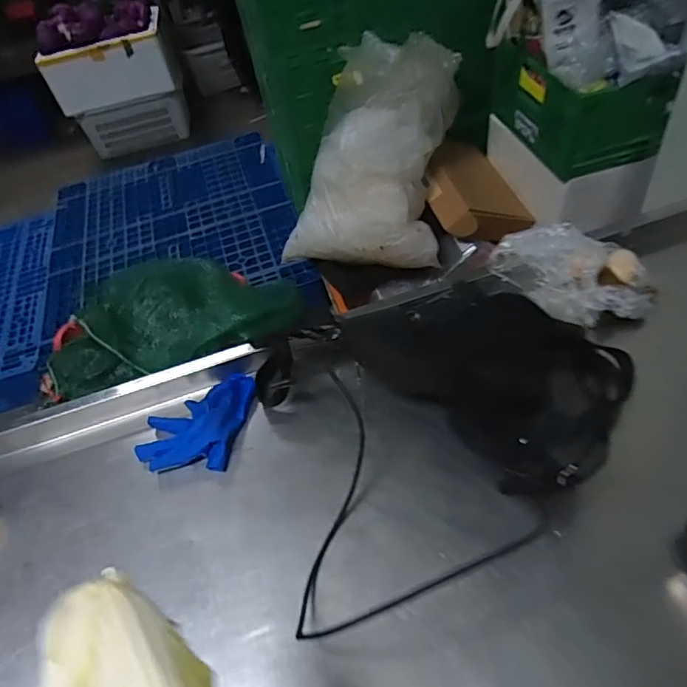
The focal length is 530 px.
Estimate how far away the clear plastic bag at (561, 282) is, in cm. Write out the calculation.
Opposite edges: (498, 242), (648, 309)
Physical size ≈ 22.7 cm
Apparent size = √((648 - 498)² + (309 - 242)²) = 164 px
Depth = focal length · physical size / apparent size = 530 · 22.7 / 164 = 73.4 cm
